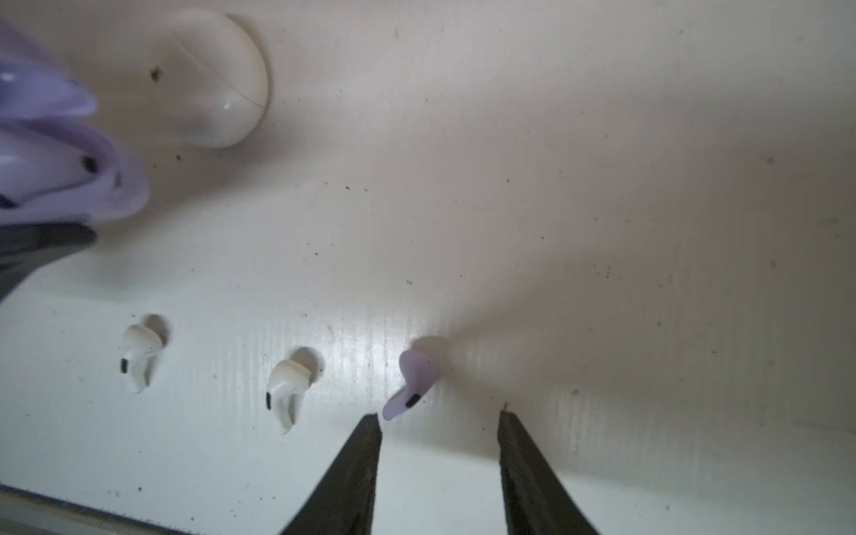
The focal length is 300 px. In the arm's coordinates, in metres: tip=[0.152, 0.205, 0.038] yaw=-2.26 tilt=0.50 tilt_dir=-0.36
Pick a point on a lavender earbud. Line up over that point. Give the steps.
Lavender earbud: pixel (420, 370)
Where the gripper would land: (449, 390)
Gap right in the picture ≈ -0.012 m
Gap up in the picture ≈ 0.008 m
Picture right, in the arm's axes = (cos(yaw), sin(yaw)) = (cos(-2.26), sin(-2.26)) = (-0.636, -0.772)
Picture up, in the arm's axes = (-sin(yaw), cos(yaw)) = (0.772, -0.636)
Move = gap right × picture right + gap up × picture up = -0.012 × (-0.636, -0.772) + 0.008 × (0.772, -0.636) = (0.014, 0.004) m
New position = tip + move = (0.152, 0.205) + (0.014, 0.004) = (0.166, 0.209) m
Distance to move = √(0.014² + 0.004²) = 0.015 m
Lined up to begin with (within 0.02 m)? 0.015 < 0.02, so yes
